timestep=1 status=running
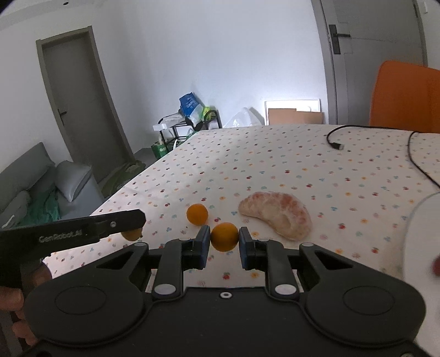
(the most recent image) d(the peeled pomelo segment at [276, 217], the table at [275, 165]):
128 millimetres
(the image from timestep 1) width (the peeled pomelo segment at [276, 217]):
41 millimetres
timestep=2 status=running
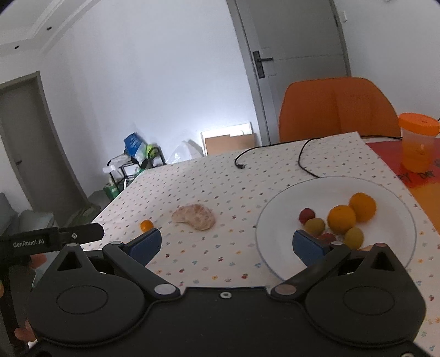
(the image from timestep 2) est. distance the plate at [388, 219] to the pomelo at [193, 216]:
309 millimetres
